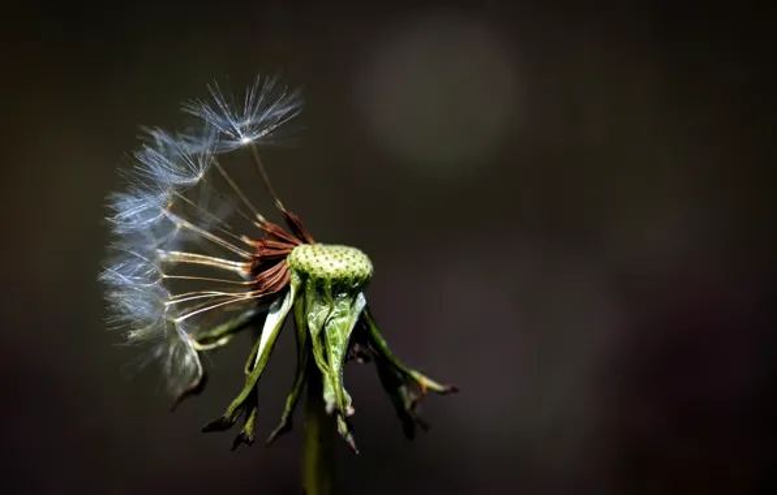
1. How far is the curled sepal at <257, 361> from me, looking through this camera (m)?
0.11 meters
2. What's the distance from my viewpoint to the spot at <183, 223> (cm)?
13 centimeters
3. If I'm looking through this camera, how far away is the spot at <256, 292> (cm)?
12 centimeters
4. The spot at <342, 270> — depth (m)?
0.11 meters
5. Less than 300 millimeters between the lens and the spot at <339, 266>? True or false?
True
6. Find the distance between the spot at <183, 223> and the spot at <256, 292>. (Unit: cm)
2 centimeters
